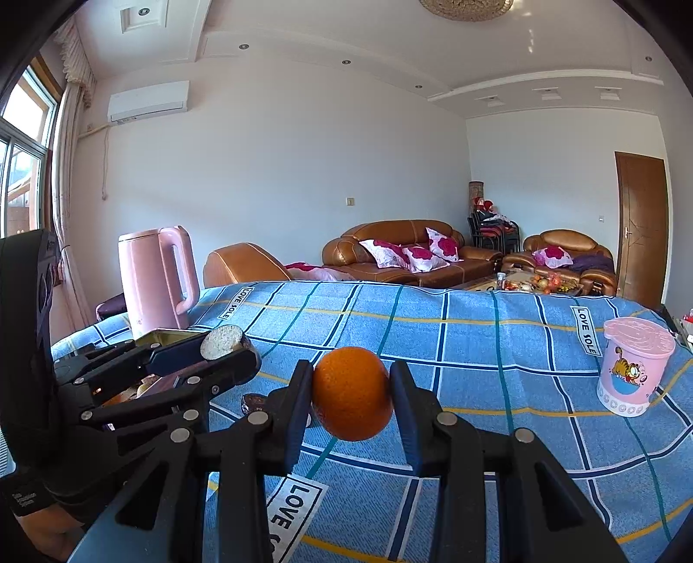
The estimated depth of the point at (486, 112) from the camera is 3.14 metres.
Comparing how far the point at (384, 230) and the point at (226, 139) are from the camera, the farther is the point at (384, 230).
Comparing the point at (386, 463) and the point at (511, 143), the smaller distance from the camera belongs to the point at (386, 463).
The point at (196, 301) sits 0.45 metres from the camera.
Measured from the camera, the point at (201, 132) is 1.78 metres away.
The straight-line distance between the point at (384, 230) and the point at (201, 132) is 2.14 metres.
